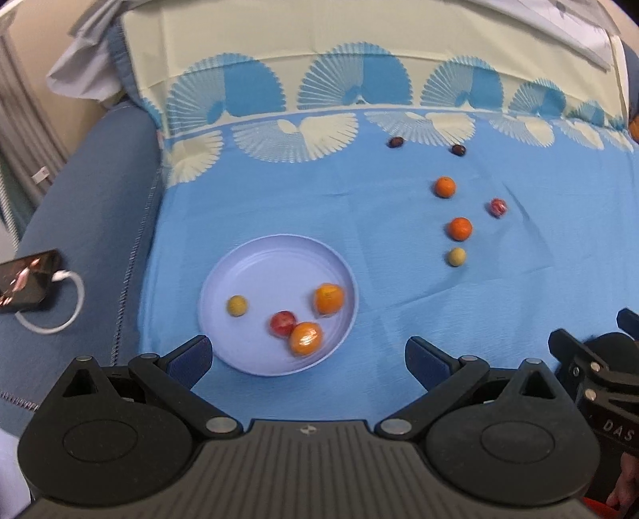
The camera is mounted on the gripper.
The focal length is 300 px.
Would you say the pale lilac plate located at (256,260) sits under 30 inches away from the camera? yes
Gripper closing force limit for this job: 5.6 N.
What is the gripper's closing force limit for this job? 5.6 N
Please give distance of the spot at (58,284) from the pale lilac plate located at (256,260). Use inches. ~10.6 inches
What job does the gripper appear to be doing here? It seems to be sorting or moving small fruit-like items onto a plate.
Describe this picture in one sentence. A black gripper is in front of a blue cloth with a shell-like fan pattern, on which there are a lilac plate holding small round fruit-like items and a scattering of similar items to its right.
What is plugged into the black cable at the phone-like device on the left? The cable plugged into that device is white, not black.
